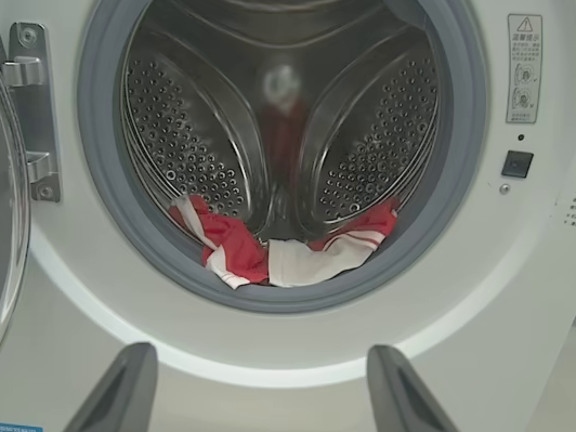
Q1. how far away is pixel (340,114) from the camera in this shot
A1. 29.5 in

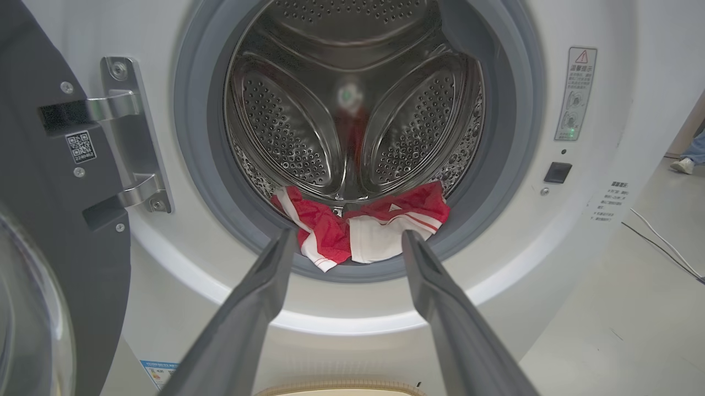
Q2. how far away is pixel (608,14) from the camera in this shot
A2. 7.3 in

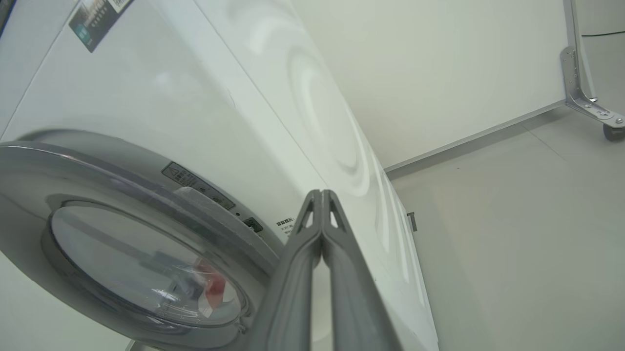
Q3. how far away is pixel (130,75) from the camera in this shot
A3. 6.2 in

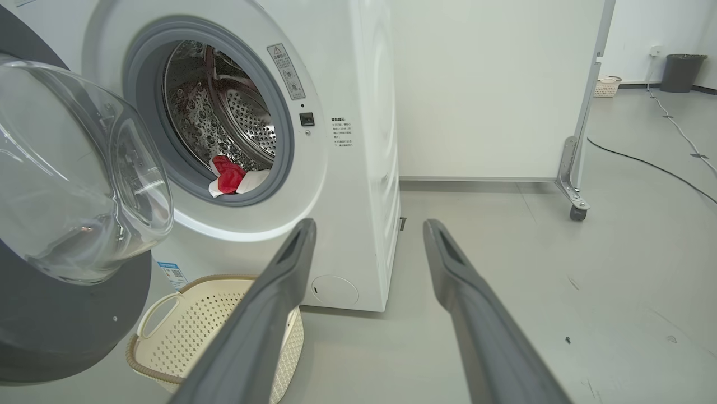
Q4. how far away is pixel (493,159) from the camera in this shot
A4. 38.6 in

